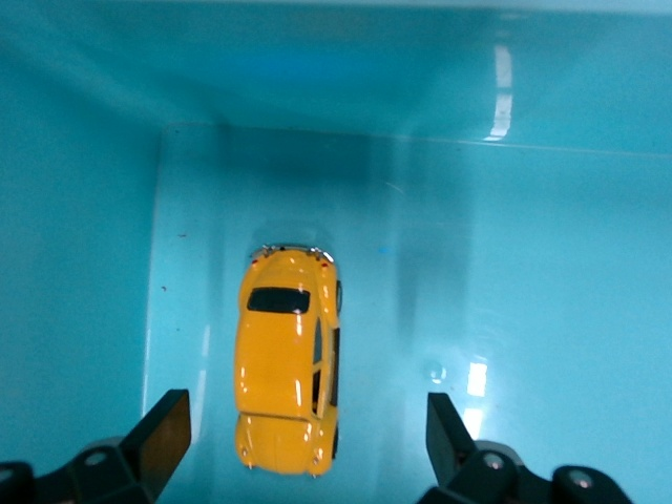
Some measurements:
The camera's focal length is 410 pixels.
Checking: how far is the car at pixel (288,362) from the spot at (281,60)? Around 11.2 centimetres, point to point.
What depth would a depth sensor at the camera report for the spot at (403,43)? Maybe 11.7 centimetres.
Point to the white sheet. I can't spot any white sheet.
